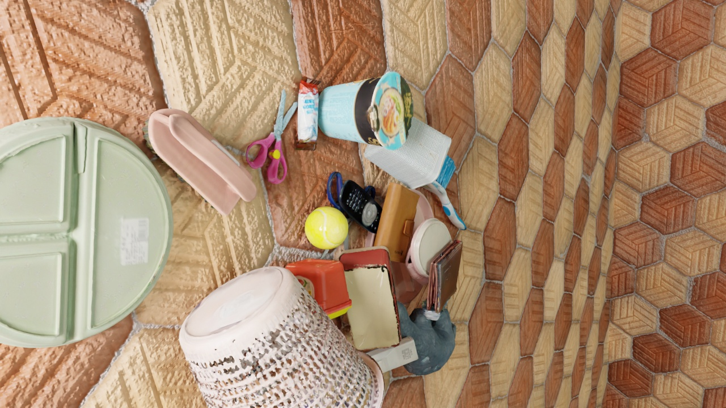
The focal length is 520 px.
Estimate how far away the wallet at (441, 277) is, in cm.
97.2
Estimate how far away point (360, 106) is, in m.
0.722
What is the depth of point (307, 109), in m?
0.742
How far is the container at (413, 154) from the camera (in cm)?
88.8
